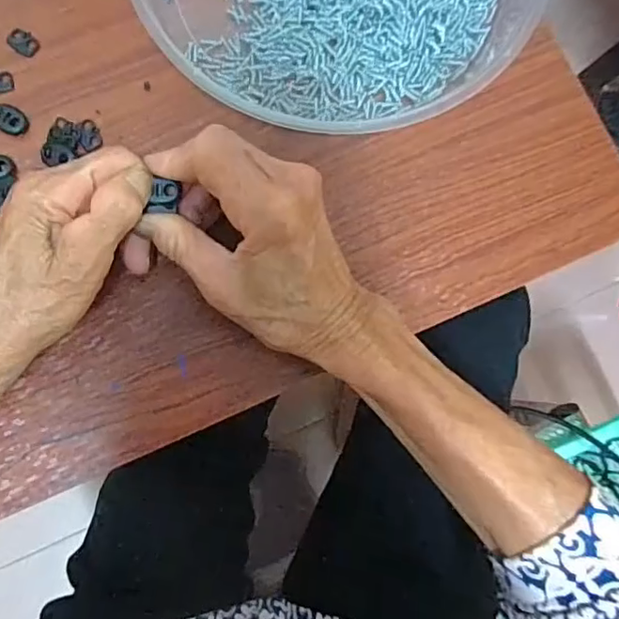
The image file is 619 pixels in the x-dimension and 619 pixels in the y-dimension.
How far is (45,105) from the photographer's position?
298 millimetres

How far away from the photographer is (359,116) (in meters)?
0.329

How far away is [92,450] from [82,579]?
0.634 ft

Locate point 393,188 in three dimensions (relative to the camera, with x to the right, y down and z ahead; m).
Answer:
(0.044, -0.071, 0.334)

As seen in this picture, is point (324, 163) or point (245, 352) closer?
point (245, 352)

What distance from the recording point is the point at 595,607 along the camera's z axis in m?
0.273

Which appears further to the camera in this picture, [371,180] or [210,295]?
[371,180]

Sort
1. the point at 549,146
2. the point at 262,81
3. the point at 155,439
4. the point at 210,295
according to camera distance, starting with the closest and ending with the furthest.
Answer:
the point at 210,295, the point at 155,439, the point at 262,81, the point at 549,146

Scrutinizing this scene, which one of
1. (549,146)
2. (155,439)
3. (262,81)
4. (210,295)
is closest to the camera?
(210,295)

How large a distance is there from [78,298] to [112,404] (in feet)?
0.264

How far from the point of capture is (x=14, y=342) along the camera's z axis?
223 millimetres

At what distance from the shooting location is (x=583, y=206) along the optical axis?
0.351 metres

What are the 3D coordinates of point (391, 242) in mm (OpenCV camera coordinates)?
(42, -38, 326)

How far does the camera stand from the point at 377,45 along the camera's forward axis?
33.1 cm

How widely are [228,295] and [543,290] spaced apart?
0.874m

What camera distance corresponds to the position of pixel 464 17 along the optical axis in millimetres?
344

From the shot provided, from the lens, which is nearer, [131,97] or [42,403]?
[42,403]

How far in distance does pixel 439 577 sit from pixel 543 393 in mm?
528

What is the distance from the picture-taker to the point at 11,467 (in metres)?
0.271

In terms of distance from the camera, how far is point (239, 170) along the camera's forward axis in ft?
0.773

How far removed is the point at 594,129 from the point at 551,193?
4.8 cm

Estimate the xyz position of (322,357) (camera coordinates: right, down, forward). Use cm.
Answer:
(0.3, 2.3, 26.4)

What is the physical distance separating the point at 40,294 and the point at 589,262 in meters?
0.962
